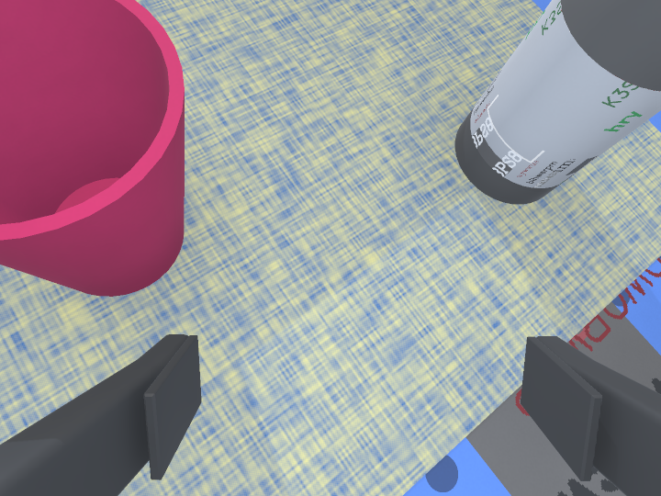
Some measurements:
Check whether the distance from the camera to the bottle at (x=564, y=97) exceeds 10 cm. (Y/N)
Y
Check whether the distance from the camera to the cup at (x=85, y=140) exceeds 6 cm. (Y/N)
Y
Check whether the distance from the camera to the surface at (x=76, y=82) exceeds 8.2 cm. (Y/N)
Y
Check whether the distance from the camera to the surface at (x=363, y=81) exceeds 40 cm. (Y/N)
N
Check whether the distance from the camera to the surface at (x=45, y=166) exceeds 9 cm. (Y/N)
Y
Check whether the distance from the camera to the surface at (x=467, y=1) exceeds 40 cm. (Y/N)
N
